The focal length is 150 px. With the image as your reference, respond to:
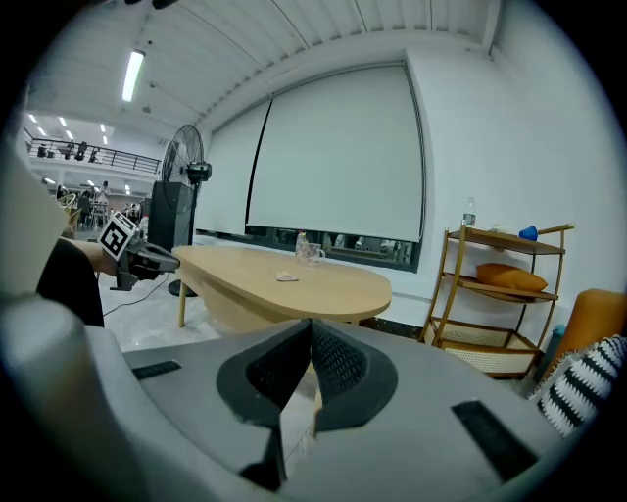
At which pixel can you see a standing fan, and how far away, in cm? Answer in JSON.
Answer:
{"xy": [186, 168], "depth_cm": 94.0}

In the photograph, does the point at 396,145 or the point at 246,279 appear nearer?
the point at 246,279

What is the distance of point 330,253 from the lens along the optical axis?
136.8 centimetres

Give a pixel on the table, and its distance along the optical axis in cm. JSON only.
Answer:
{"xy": [295, 284], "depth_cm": 33.6}

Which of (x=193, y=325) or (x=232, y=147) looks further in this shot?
(x=232, y=147)

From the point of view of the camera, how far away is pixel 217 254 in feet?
1.92

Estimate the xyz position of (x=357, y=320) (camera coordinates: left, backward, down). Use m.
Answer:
(-0.072, -0.222, 0.118)

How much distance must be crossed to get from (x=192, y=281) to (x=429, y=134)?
1.51 metres

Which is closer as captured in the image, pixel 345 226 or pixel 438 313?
pixel 438 313

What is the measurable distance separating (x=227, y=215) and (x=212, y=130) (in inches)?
90.16

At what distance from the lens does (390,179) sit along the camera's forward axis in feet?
3.22

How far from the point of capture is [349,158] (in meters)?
1.11

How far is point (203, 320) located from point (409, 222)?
1.52 metres

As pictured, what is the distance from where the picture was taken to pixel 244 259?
565 millimetres

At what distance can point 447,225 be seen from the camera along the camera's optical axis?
662 mm

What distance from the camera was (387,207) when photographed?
3.299ft

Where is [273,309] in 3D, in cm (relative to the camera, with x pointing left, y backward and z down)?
(6.5, -23.1, 10.2)

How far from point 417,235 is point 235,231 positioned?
1.96 metres

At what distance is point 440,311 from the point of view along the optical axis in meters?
0.66
